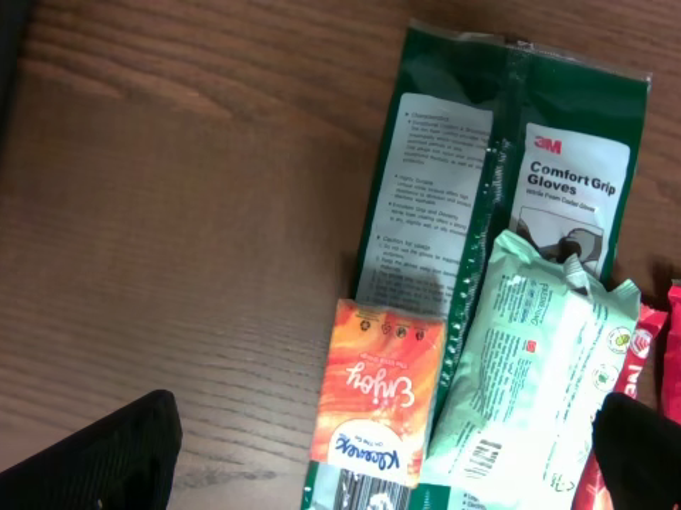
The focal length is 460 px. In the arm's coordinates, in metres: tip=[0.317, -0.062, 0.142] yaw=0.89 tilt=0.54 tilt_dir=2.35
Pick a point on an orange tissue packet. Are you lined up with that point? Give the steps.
Orange tissue packet: at (380, 397)
Where the gripper would land: (365, 352)
Offset right in the image ~ 0.008 m
Offset up in the image ~ -0.019 m
Image right, in the arm's axes = (cos(yaw), sin(yaw)) = (cos(0.89), sin(0.89)) = (0.629, 0.777)
Image up, in the arm's axes = (-sin(yaw), cos(yaw)) = (-0.777, 0.629)
Move = offset right * image right + offset up * image up = 0.008 * (0.629, 0.777) + (-0.019) * (-0.777, 0.629) = (0.020, -0.006) m
New position = tip + move = (0.317, -0.062) + (0.020, -0.006) = (0.337, -0.068) m
Distance to move = sqrt(0.020**2 + (-0.006)**2) = 0.021 m
Lined up (within 0.02 m)? 0.021 >= 0.02, so no
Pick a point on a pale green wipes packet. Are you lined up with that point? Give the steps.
Pale green wipes packet: at (529, 353)
Where the gripper would land: (365, 352)
Offset right in the image ~ 0.077 m
Offset up in the image ~ -0.001 m
Image right, in the arm's axes = (cos(yaw), sin(yaw)) = (cos(0.89), sin(0.89)) = (0.629, 0.777)
Image up, in the arm's axes = (-sin(yaw), cos(yaw)) = (-0.777, 0.629)
Move = offset right * image right + offset up * image up = 0.077 * (0.629, 0.777) + (-0.001) * (-0.777, 0.629) = (0.049, 0.059) m
New position = tip + move = (0.317, -0.062) + (0.049, 0.059) = (0.366, -0.003) m
Distance to move = sqrt(0.049**2 + 0.059**2) = 0.077 m
Lined up (within 0.02 m)? 0.077 >= 0.02, so no
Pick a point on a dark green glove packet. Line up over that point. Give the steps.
Dark green glove packet: at (549, 156)
Where the gripper would land: (365, 352)
Offset right in the image ~ 0.098 m
Offset up in the image ~ 0.100 m
Image right, in the arm's axes = (cos(yaw), sin(yaw)) = (cos(0.89), sin(0.89)) = (0.629, 0.777)
Image up, in the arm's axes = (-sin(yaw), cos(yaw)) = (-0.777, 0.629)
Move = offset right * image right + offset up * image up = 0.098 * (0.629, 0.777) + 0.100 * (-0.777, 0.629) = (-0.016, 0.139) m
New position = tip + move = (0.317, -0.062) + (-0.016, 0.139) = (0.301, 0.077) m
Distance to move = sqrt((-0.016)**2 + 0.139**2) = 0.140 m
Lined up already (within 0.02 m)? 0.140 >= 0.02, so no
